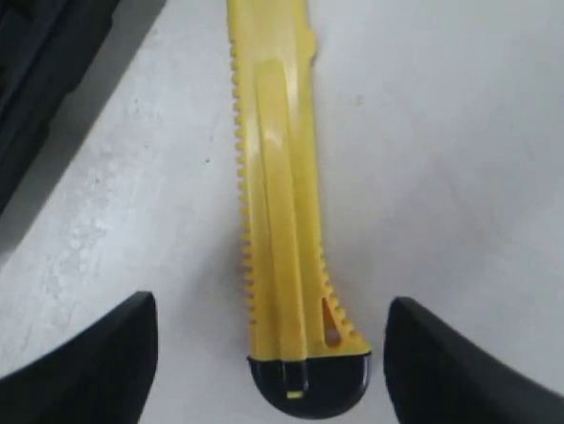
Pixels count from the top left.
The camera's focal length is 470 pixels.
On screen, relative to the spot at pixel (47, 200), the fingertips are lower.
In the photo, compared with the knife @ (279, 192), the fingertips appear lower.
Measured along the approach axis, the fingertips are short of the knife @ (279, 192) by 1.2in.
